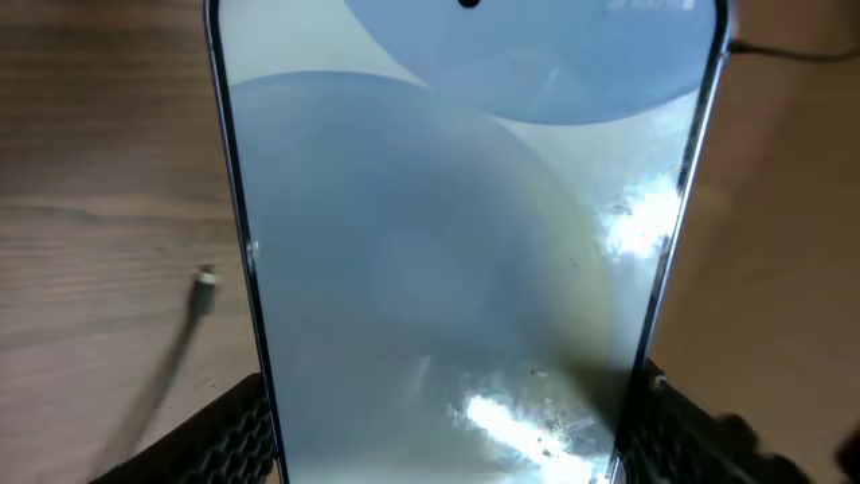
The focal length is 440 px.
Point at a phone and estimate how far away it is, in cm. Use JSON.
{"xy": [464, 133], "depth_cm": 7.0}
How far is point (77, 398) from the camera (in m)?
0.247
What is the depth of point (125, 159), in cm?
20.8
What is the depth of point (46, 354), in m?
0.227
